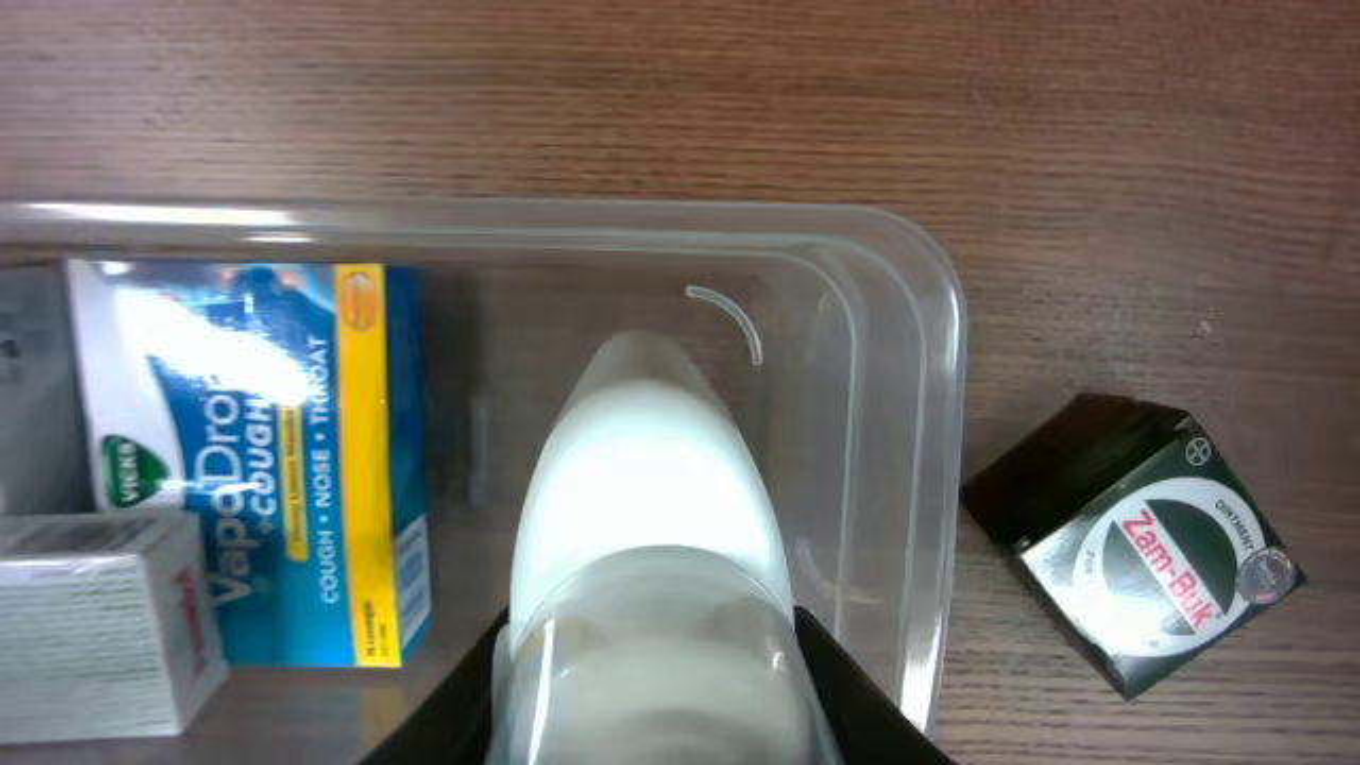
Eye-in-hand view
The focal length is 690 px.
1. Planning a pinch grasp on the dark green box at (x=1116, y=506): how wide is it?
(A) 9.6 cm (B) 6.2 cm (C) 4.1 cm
(B)
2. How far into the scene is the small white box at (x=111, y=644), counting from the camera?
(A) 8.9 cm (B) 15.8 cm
(B)
